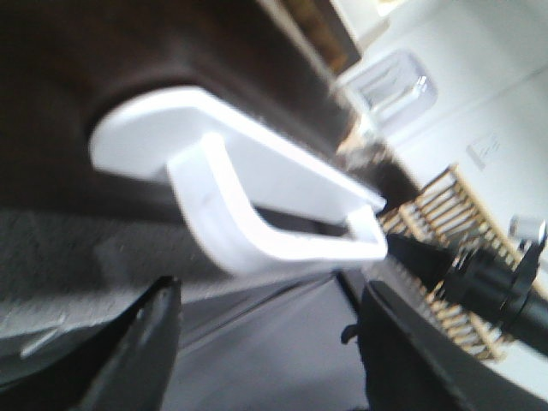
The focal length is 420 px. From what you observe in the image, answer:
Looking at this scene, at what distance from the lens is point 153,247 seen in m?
0.325

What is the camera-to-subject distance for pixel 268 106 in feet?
0.352

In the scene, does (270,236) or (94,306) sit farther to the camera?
(94,306)

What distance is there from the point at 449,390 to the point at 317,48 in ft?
1.037

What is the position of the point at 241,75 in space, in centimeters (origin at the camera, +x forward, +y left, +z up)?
(9.1, 0.7, 2.4)

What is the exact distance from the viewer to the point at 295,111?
0.379ft

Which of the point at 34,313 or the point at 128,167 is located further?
the point at 34,313

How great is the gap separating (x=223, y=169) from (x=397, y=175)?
171 mm

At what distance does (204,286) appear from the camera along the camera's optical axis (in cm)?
35.4

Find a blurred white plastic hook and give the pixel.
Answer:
(249,197)

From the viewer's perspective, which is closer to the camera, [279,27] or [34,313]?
[279,27]

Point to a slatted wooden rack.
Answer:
[454,223]

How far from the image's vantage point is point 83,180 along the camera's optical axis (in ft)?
0.330

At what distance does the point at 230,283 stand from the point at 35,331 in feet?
0.667

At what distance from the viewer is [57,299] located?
231 millimetres

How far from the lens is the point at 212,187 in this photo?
97 millimetres

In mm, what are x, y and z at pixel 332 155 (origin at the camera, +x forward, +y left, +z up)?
(159, -22, 12)

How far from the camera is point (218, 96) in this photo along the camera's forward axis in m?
0.094
